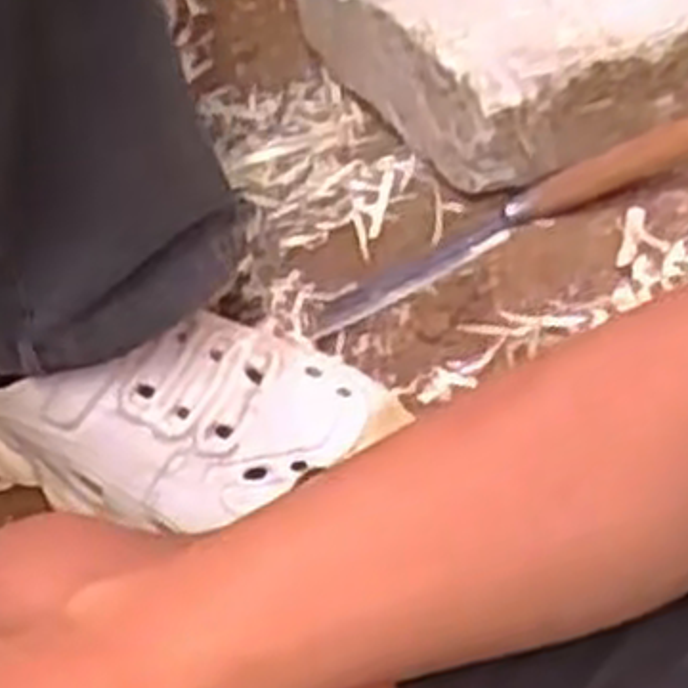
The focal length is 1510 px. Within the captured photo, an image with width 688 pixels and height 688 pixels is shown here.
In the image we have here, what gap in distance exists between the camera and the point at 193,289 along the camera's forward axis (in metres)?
0.651

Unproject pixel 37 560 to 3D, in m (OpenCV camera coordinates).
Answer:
(-0.092, 0.065, 0.449)

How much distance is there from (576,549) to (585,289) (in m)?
0.335

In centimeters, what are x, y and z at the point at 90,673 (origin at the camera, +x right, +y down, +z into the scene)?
(-6.5, 8.5, 38.7)

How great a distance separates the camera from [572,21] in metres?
0.784

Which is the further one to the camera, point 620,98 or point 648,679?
point 620,98

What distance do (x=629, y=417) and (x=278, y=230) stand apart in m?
0.423

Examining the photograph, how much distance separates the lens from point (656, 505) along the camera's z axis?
0.423 m

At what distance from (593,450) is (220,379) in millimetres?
275

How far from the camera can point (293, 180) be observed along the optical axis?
2.769 ft

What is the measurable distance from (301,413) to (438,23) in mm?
242

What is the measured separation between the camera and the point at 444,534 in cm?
41.5

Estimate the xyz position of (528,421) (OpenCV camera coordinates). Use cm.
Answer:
(5.1, 2.1, 43.3)

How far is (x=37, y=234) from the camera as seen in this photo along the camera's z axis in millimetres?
600

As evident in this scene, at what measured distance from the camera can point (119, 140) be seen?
22.95 inches

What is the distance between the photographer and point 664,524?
0.425 m

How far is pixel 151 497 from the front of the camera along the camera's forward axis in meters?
0.656

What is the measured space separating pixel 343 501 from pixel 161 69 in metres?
0.224

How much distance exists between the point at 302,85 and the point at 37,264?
1.096 ft
